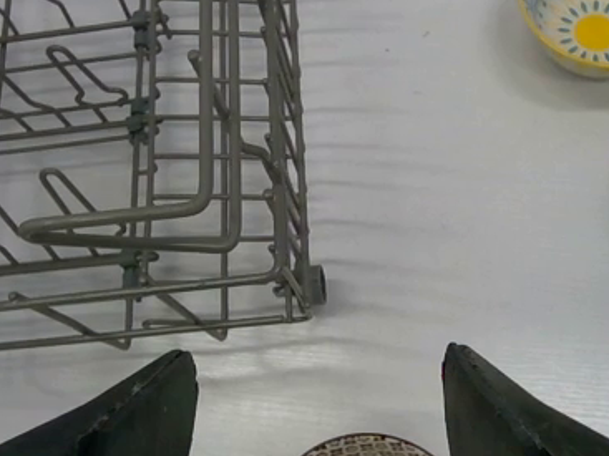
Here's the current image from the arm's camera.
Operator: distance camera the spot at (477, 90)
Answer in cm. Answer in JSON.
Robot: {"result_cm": 47.7}
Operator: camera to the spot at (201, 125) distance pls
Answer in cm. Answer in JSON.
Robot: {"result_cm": 21.6}
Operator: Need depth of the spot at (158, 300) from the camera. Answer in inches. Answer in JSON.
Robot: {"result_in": 17.2}
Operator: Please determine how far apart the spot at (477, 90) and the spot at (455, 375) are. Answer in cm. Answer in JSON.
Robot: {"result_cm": 38.1}
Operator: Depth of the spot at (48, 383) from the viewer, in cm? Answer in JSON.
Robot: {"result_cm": 44.9}
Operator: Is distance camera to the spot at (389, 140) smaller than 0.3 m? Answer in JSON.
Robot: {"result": false}
